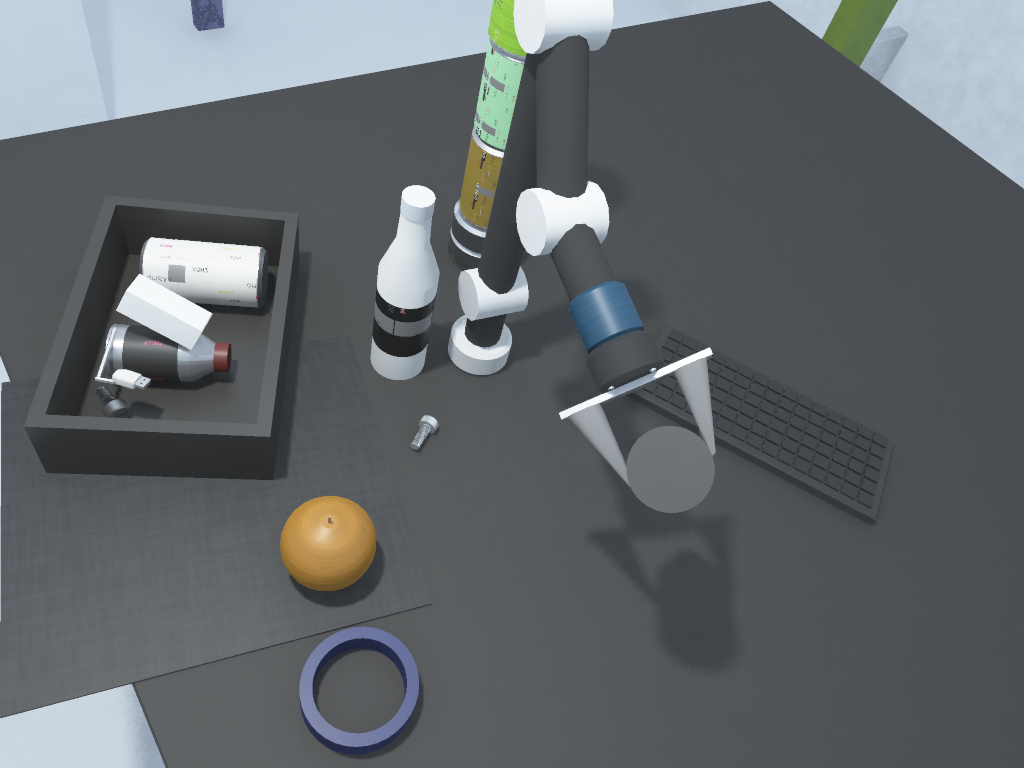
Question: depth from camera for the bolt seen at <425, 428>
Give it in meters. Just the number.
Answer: 0.830

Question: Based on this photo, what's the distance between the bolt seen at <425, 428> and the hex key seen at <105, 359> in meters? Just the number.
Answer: 0.309

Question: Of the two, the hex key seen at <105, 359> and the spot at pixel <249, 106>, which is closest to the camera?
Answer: hex key seen at <105, 359>

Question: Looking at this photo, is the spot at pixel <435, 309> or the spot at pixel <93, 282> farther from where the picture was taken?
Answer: spot at pixel <435, 309>

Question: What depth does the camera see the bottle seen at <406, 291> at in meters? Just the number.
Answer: 0.772

